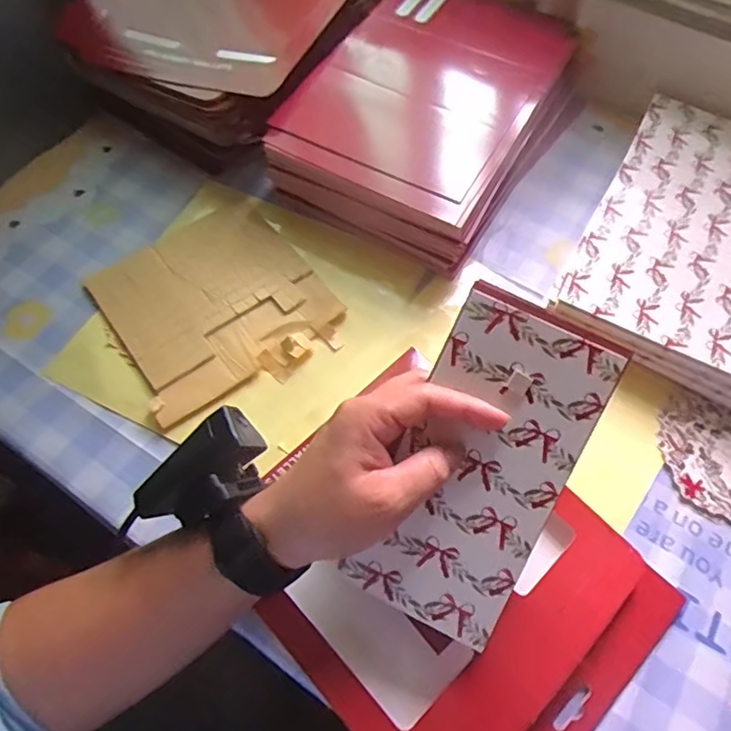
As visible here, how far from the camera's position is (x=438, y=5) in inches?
21.31

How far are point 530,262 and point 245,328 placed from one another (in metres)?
0.240

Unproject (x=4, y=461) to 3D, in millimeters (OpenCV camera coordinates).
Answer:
(-563, 149, 874)

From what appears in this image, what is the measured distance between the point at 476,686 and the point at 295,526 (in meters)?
0.139

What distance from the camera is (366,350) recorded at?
0.424 metres

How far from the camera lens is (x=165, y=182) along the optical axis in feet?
1.616

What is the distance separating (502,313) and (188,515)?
19.7 centimetres

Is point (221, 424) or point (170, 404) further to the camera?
point (170, 404)

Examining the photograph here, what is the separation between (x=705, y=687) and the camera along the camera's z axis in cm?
32.4

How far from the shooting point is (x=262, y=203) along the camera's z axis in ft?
1.590

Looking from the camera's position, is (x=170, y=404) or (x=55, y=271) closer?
(x=170, y=404)

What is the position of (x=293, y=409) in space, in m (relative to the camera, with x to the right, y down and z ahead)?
(-0.052, 0.032, 0.407)

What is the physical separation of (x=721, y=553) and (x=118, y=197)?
53.4 cm

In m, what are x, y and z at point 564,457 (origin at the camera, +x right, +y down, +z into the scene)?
(0.106, 0.049, 0.297)

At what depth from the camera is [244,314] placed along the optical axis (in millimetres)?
433

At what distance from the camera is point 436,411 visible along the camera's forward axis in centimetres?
28.4

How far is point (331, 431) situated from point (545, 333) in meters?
0.123

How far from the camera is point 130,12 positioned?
0.578 metres

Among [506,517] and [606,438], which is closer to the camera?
[506,517]

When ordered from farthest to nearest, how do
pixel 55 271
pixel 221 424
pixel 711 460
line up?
1. pixel 55 271
2. pixel 711 460
3. pixel 221 424

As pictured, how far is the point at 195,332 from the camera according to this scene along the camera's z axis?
42.4 cm

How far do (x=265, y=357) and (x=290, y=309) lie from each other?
1.81 inches

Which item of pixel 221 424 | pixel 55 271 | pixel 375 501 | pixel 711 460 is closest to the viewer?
pixel 375 501
